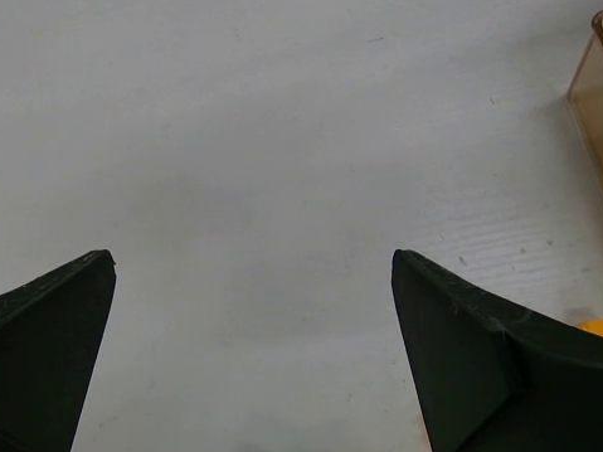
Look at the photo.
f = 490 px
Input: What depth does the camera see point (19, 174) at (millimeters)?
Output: 350 mm
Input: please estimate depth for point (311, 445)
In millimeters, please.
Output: 259 mm
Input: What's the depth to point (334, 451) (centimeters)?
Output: 25.6 cm
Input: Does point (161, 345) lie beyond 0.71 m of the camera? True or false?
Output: False
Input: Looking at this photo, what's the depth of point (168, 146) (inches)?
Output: 12.8 in
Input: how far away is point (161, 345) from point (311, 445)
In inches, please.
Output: 4.0 in
